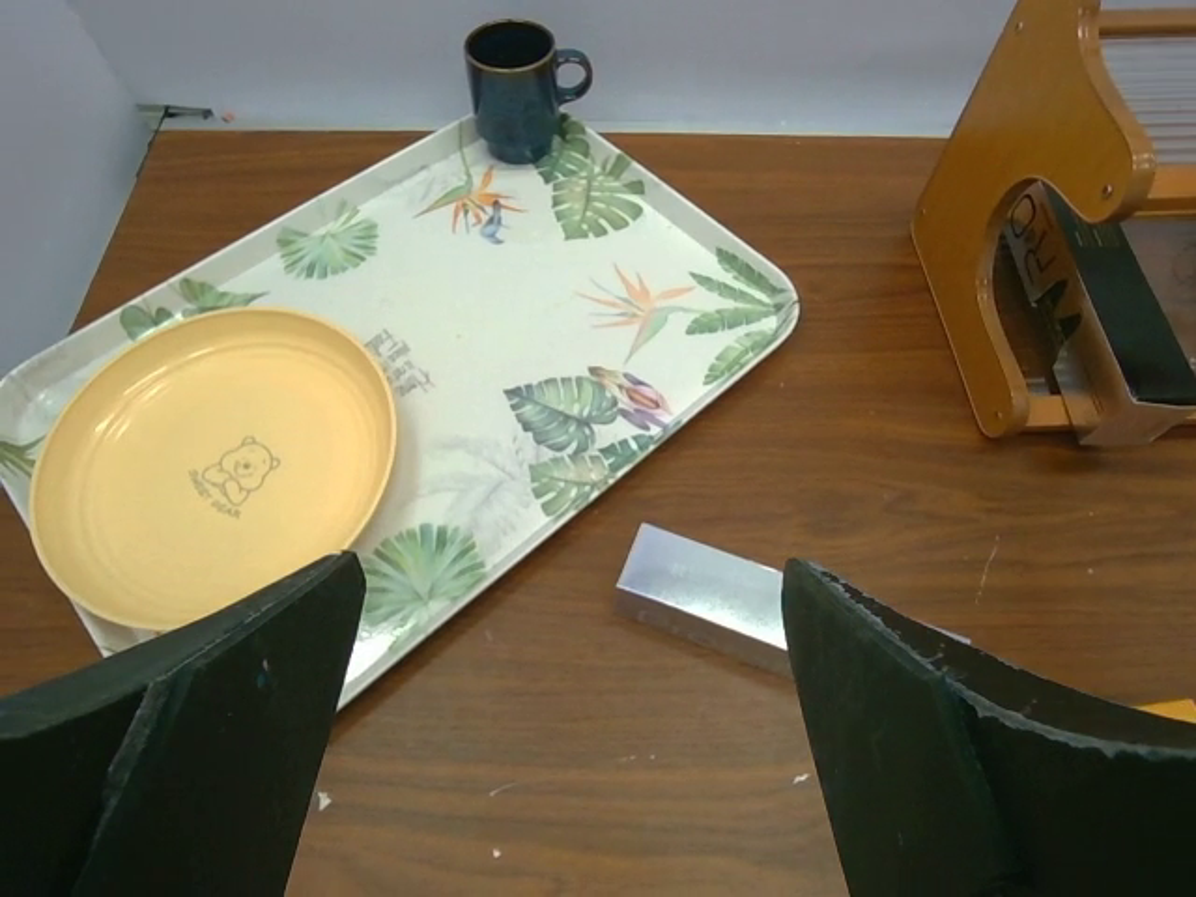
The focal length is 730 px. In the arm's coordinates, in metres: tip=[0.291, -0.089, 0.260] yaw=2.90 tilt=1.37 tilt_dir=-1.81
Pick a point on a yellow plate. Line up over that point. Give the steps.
Yellow plate: pixel (221, 458)
Spot straight below the gripper: (591, 751)
Offset right in the image ≈ -0.217 m
Offset up in the image ≈ 0.159 m
Image right, in the arm's axes = (cos(yaw), sin(yaw)) = (cos(2.90), sin(2.90)) = (-0.971, 0.239)
Image up, in the arm's axes = (-sin(yaw), cos(yaw)) = (-0.239, -0.971)
Move = offset right · image right + offset up · image up = -0.217 · (-0.971, 0.239) + 0.159 · (-0.239, -0.971) = (0.173, -0.206) m
Goal = tip + move = (0.291, -0.089) + (0.173, -0.206) = (0.464, -0.295) m
Length of the move = √(0.173² + (-0.206)²) = 0.269 m
Already lined up (within 0.02 m)? 0.269 ≥ 0.02, so no
